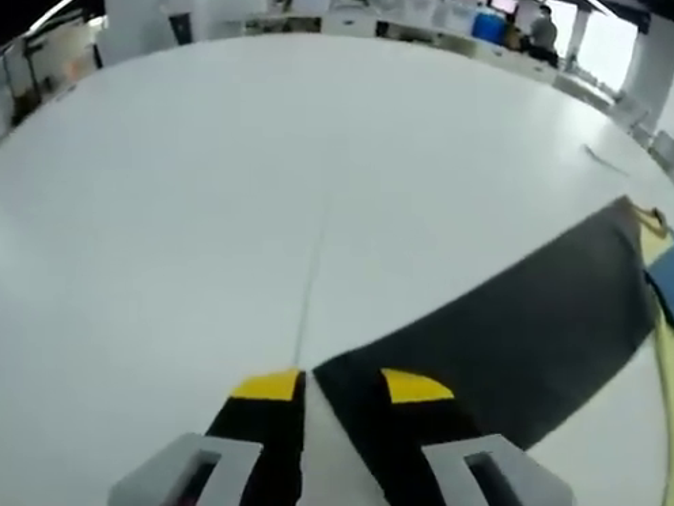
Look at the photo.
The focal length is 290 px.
Query: distance from point (271, 70) to point (261, 150), in inches? Digits only.
Result: 11.4
Query: What distance separates the dark grey sleeve near (518, 325) from the camera, in inches? Digits only.
Result: 5.4
Query: what depth is point (269, 25) at
I need it in inches. Digits only.
Result: 109.9
Query: Depth to the white table near (233, 189), please. I need it in inches. Digits only.
Result: 7.9
